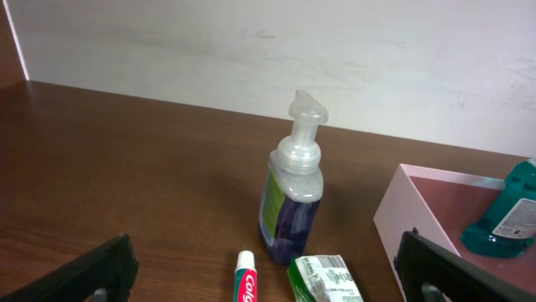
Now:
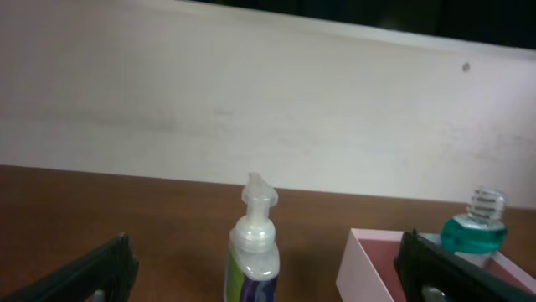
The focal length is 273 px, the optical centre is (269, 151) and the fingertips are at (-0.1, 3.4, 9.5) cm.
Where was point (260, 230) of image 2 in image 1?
[306, 150]
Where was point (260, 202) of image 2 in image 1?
[309, 119]
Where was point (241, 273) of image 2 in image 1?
[282, 193]
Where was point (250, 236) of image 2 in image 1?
[294, 157]
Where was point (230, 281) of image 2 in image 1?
[269, 203]
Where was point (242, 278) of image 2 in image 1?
[283, 198]
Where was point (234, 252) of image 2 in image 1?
[275, 172]
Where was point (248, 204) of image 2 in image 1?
[294, 121]
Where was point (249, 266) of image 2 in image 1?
[291, 187]
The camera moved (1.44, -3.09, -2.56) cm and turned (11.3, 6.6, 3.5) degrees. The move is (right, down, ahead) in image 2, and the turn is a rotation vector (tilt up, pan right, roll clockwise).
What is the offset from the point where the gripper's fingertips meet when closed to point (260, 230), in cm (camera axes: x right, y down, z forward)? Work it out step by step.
Same point in image 1: (306, 150)
Lens distortion: small
Corrected for the turn = (306, 150) rotated by (-11.3, -6.6, -3.5) degrees = (276, 203)
Disparity in y = 203 - 230 = -27 px
Pixels from centre = 203 - 151 = 52 px
Depth = (focal length * move down - pixels from centre * move ahead) / disparity = (273 * (-3.09) - 52 * (-2.56)) / (-27) = (-843.57 - (-133.12)) / (-27) = -710.45 / (-27) = 26.3 cm
Right of the camera = (x - centre x) * depth / focal length = (260 - 269) * 26.3 / 273 = -0.9 cm
Down from the camera = (y - centre y) * depth / focal length = (230 - 151) * 26.3 / 273 = 7.6 cm
Offset = (right, down, depth) - fingertips = (-0.9, 7.6, 26.3) - (-0.1, 3.4, 9.5) = (-0.8, 4.2, 16.8) cm
Between the fingers? no
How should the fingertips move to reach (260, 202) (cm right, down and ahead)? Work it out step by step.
Same point in image 1: (309, 119)
Lens distortion: small
Corrected for the turn = (309, 119) rotated by (-11.3, -6.6, -3.5) degrees = (277, 172)
Disparity in y = 172 - 202 = -30 px
Pixels from centre = 172 - 151 = 21 px
Depth = (focal length * move down - pixels from centre * move ahead) / disparity = (273 * (-3.09) - 21 * (-2.56)) / (-30) = (-843.57 - (-53.76)) / (-30) = -789.81 / (-30) = 26.3 cm
Right of the camera = (x - centre x) * depth / focal length = (260 - 269) * 26.3 / 273 = -0.9 cm
Down from the camera = (y - centre y) * depth / focal length = (202 - 151) * 26.3 / 273 = 4.9 cm
Offset = (right, down, depth) - fingertips = (-0.9, 4.9, 26.3) - (-0.1, 3.4, 9.5) = (-0.8, 1.5, 16.8) cm
Between the fingers? no
